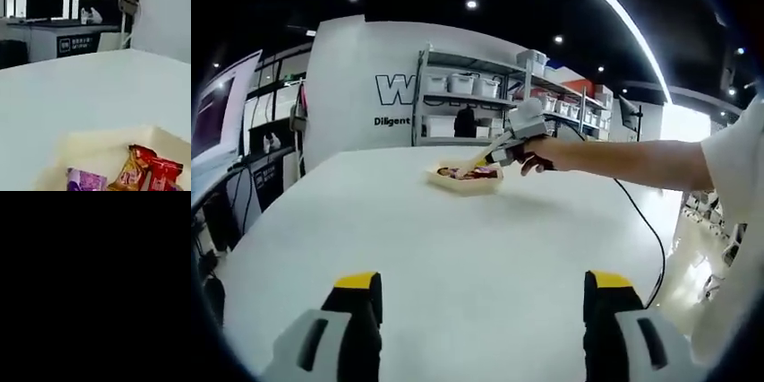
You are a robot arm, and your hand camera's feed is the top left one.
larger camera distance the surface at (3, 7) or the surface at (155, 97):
The surface at (3, 7).
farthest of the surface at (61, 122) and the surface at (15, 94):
The surface at (15, 94).
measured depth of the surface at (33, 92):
43.3 centimeters.
